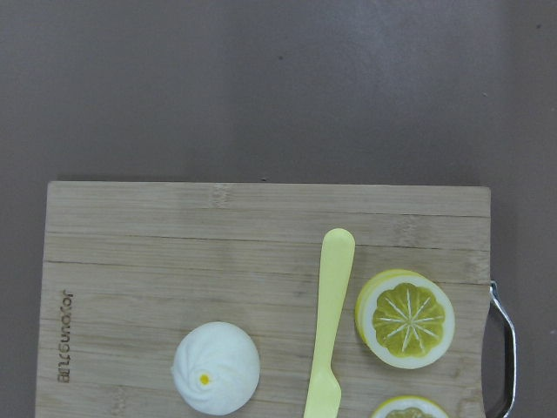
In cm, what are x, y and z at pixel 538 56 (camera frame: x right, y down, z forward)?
(18.3, -10.7, 28.2)

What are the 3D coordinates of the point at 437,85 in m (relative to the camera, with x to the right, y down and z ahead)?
(0.115, -0.088, 0.291)

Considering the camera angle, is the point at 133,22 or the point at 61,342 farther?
the point at 133,22

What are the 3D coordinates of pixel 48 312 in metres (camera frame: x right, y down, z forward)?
(-0.178, 0.081, 0.309)

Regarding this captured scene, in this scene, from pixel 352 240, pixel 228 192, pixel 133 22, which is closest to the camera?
pixel 352 240

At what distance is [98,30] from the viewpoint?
0.333 metres

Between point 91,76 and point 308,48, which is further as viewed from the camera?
point 91,76

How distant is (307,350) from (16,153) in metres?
0.288

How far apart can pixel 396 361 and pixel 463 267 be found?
76 millimetres

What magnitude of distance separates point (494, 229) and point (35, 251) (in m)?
0.356

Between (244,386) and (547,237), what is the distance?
0.749 feet

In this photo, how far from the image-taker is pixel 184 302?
0.293 metres

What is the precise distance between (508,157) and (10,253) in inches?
15.56

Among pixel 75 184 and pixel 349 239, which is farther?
pixel 75 184

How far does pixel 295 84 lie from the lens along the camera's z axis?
30.6 centimetres

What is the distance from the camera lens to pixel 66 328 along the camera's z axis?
30.6 cm

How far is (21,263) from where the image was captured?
1.088 feet

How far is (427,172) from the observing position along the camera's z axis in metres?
0.289

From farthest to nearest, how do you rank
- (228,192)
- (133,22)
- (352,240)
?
(133,22) > (228,192) > (352,240)

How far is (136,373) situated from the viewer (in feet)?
0.970

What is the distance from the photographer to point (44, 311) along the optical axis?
0.310 meters

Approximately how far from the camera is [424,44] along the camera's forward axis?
11.56 inches

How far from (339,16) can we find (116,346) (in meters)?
0.300
